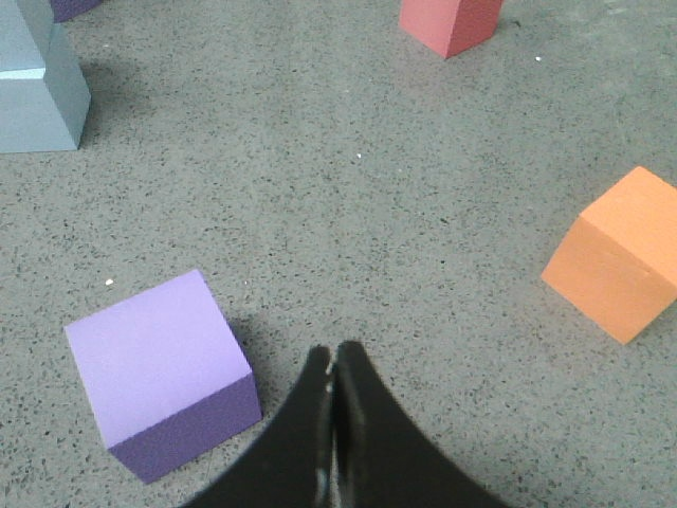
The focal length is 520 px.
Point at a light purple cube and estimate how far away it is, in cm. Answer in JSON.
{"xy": [160, 370], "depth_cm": 21.7}
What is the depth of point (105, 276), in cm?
31.1
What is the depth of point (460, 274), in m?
0.323
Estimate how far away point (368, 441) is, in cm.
7.6
